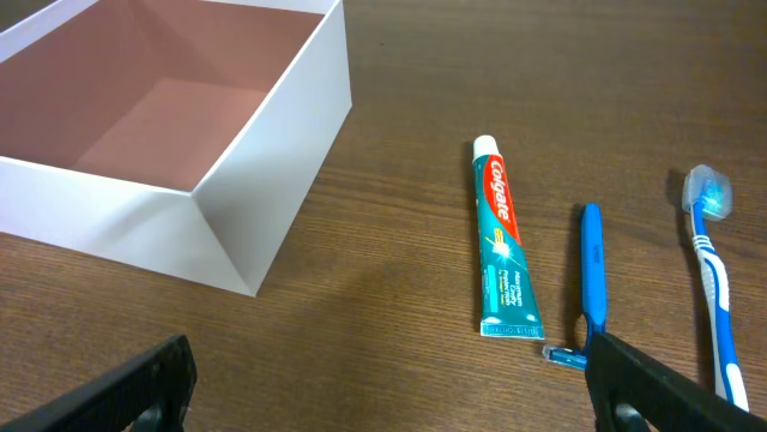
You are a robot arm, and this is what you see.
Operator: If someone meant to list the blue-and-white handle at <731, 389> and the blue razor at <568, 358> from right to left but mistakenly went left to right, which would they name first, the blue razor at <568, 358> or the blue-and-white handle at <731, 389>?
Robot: The blue razor
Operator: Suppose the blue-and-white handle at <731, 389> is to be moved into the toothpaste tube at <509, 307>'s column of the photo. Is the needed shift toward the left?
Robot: Yes
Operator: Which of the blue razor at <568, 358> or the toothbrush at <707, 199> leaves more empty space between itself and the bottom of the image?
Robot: The toothbrush
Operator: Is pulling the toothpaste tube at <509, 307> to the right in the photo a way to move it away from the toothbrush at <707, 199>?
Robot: No
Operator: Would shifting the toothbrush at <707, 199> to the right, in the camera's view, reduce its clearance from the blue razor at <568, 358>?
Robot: No
